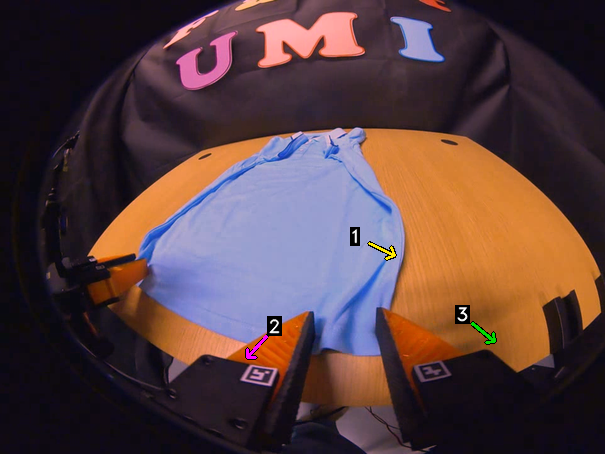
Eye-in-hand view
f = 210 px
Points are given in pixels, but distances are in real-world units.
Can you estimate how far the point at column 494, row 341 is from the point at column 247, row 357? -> Roughly 7.4 inches
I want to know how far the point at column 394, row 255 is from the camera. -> Roughly 6.8 inches
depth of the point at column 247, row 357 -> Roughly 3.3 inches
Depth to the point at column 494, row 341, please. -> Roughly 3.1 inches
